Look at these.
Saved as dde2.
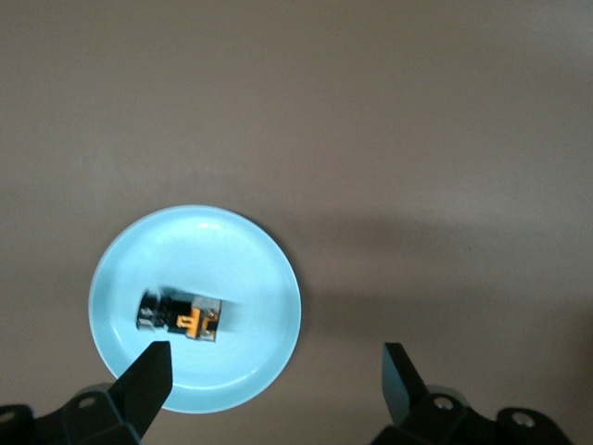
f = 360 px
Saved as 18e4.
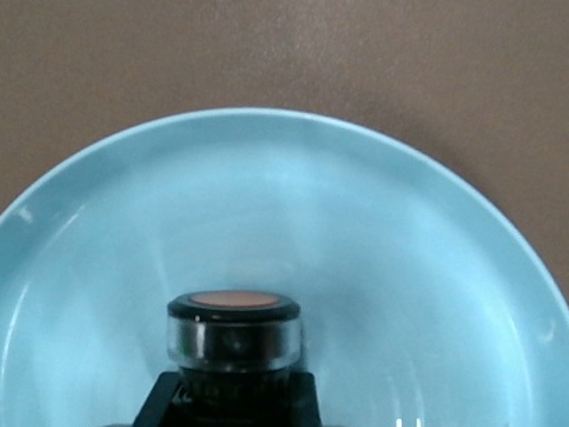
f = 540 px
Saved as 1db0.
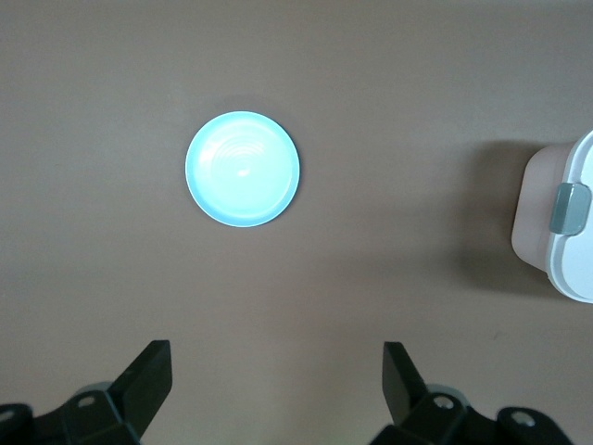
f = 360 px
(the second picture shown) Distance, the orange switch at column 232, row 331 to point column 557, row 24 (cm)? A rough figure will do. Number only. 12
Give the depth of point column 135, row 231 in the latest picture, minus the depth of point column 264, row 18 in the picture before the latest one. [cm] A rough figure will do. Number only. 46
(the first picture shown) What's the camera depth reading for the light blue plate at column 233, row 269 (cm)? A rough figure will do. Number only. 33
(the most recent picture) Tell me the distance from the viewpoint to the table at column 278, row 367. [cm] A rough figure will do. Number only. 65
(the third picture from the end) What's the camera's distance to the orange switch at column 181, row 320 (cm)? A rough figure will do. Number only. 30
